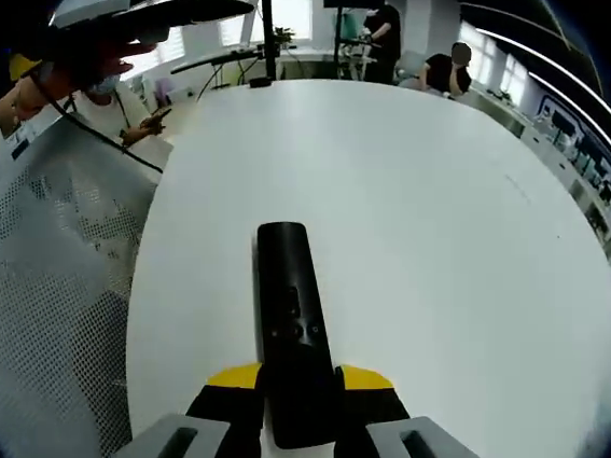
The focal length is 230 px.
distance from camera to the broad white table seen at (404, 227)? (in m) 0.20 meters
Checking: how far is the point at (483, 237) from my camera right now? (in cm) 19 centimeters
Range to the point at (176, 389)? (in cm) 10 centimeters
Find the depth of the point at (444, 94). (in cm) 136 centimeters
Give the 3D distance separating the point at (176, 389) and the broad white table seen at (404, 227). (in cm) 23 centimeters
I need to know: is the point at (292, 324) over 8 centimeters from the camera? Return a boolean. true
